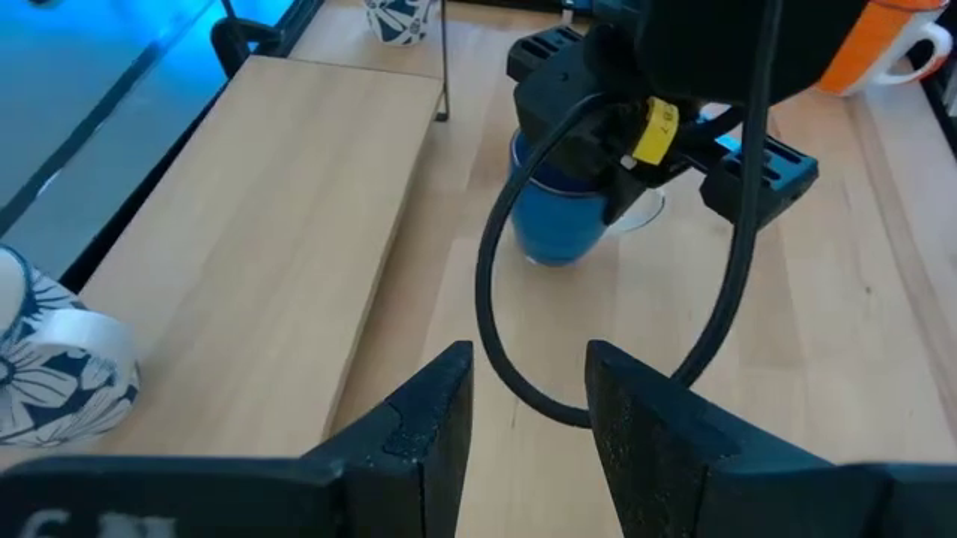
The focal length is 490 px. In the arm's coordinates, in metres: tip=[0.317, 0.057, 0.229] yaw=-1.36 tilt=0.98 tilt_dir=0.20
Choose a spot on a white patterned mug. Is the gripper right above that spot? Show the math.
White patterned mug: pixel (68, 350)
Going straight down, the gripper lands at: (493, 527)
Offset right in the image ≈ -0.207 m
Offset up in the image ≈ 0.057 m
Image right, in the arm's axes = (cos(yaw), sin(yaw)) = (cos(-1.36), sin(-1.36)) = (0.209, -0.978)
Image up, in the arm's axes = (-sin(yaw), cos(yaw)) = (0.978, 0.209)
Move = offset right × image right + offset up × image up = -0.207 × (0.209, -0.978) + 0.057 × (0.978, 0.209) = (0.012, 0.214) m
New position = tip + move = (0.317, 0.057) + (0.012, 0.214) = (0.329, 0.271) m
Length of the move = √(0.012² + 0.214²) = 0.214 m
Lined up (within 0.02 m)? 0.214 ≥ 0.02, so no
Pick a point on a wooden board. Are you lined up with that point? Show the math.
Wooden board: pixel (237, 275)
Going straight down, the gripper lands at: (493, 527)
Offset right in the image ≈ -0.182 m
Offset up in the image ≈ 0.152 m
Image right, in the arm's axes = (cos(yaw), sin(yaw)) = (cos(-1.36), sin(-1.36)) = (0.209, -0.978)
Image up, in the arm's axes = (-sin(yaw), cos(yaw)) = (0.978, 0.209)
Move = offset right × image right + offset up × image up = -0.182 × (0.209, -0.978) + 0.152 × (0.978, 0.209) = (0.111, 0.210) m
New position = tip + move = (0.317, 0.057) + (0.111, 0.210) = (0.428, 0.267) m
Length of the move = √(0.111² + 0.210²) = 0.238 m
Lined up (within 0.02 m)? 0.238 ≥ 0.02, so no
